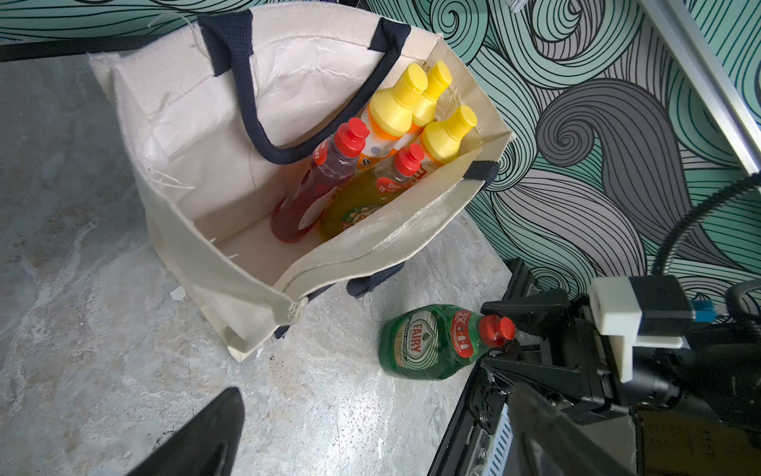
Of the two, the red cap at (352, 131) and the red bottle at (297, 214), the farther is the red bottle.
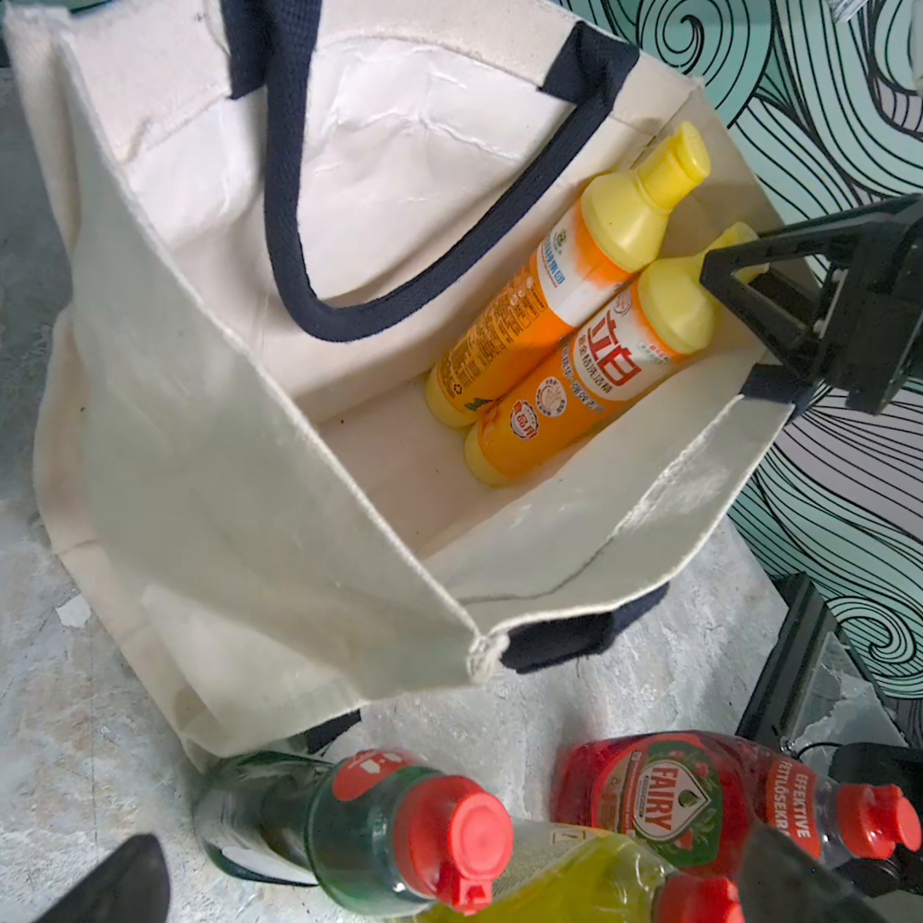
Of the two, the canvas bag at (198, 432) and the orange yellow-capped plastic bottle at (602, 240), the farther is the orange yellow-capped plastic bottle.
